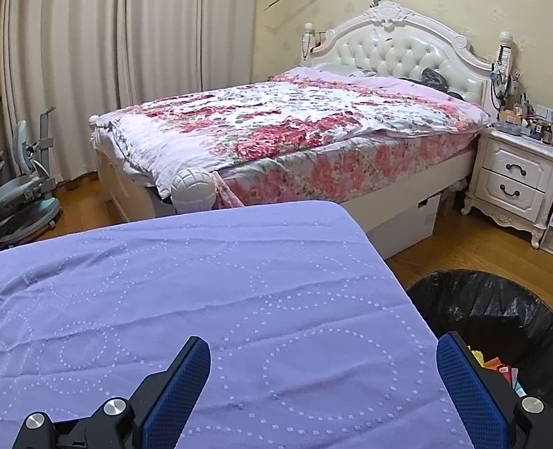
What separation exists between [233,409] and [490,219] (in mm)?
1981

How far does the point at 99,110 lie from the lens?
2.356 metres

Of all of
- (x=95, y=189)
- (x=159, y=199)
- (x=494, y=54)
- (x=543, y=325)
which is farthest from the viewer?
(x=95, y=189)

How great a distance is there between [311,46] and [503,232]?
2.331m

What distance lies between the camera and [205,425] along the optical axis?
0.189 meters

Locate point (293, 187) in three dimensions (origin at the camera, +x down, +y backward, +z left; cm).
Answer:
(-9.4, -80.9, -4.3)

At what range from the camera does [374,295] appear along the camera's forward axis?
0.962ft

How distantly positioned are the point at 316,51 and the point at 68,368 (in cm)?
304.1

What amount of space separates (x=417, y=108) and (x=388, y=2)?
4.425 feet

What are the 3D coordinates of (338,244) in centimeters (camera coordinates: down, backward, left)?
(2.3, -37.4, -7.4)

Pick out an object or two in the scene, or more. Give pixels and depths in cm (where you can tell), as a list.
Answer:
- purple cloth (162,296): 31.2 cm
- bin (490,307): 39.0 cm
- desk chair (24,196)

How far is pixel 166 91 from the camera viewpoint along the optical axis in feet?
8.757

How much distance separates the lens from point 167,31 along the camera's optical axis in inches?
94.59

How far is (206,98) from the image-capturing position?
5.600ft

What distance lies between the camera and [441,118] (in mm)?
1247

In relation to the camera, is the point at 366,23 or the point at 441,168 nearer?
the point at 441,168

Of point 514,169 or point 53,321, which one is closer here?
point 53,321

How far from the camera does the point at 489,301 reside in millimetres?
396
